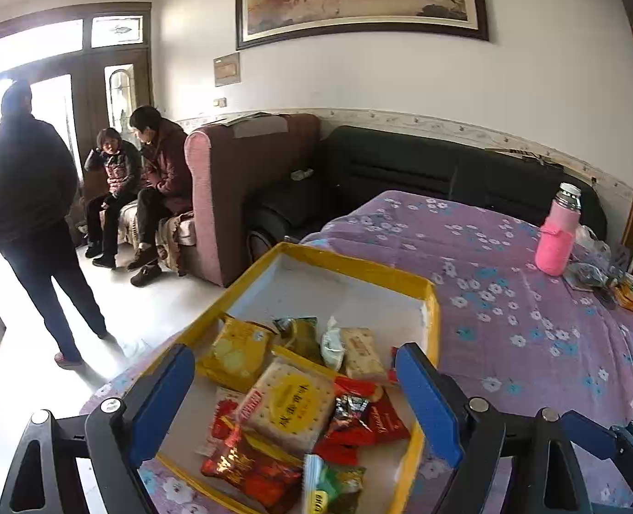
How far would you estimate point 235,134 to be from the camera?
1.236m

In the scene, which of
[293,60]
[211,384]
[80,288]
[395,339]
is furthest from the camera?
[293,60]

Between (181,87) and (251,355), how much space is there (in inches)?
121.58

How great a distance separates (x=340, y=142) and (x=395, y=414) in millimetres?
1687

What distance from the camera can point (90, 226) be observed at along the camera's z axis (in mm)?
1883

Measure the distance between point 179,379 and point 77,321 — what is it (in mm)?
1920

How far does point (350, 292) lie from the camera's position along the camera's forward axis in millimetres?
375

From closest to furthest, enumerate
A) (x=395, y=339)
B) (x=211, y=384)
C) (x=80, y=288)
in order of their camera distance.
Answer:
(x=211, y=384) → (x=395, y=339) → (x=80, y=288)

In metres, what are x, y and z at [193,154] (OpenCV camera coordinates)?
(-0.582, -0.500, 1.213)

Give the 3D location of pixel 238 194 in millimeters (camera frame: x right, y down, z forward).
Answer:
(-401, -324, 1400)

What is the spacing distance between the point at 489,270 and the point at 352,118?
164.5 centimetres

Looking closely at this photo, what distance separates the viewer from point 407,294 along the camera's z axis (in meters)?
0.364

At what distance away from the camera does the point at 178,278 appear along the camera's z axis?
5.575 feet

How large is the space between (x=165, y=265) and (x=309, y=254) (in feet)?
5.335

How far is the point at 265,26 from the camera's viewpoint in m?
1.648

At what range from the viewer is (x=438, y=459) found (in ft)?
0.603

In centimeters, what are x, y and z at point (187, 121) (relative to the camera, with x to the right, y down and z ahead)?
(-133.2, -144.6, 251.6)

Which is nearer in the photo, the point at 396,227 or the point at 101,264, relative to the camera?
the point at 396,227

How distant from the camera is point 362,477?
0.170 m

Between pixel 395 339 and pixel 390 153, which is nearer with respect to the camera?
pixel 395 339

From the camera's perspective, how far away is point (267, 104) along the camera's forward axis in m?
2.012

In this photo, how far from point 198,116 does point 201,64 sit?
54.6 cm

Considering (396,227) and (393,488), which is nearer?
(393,488)
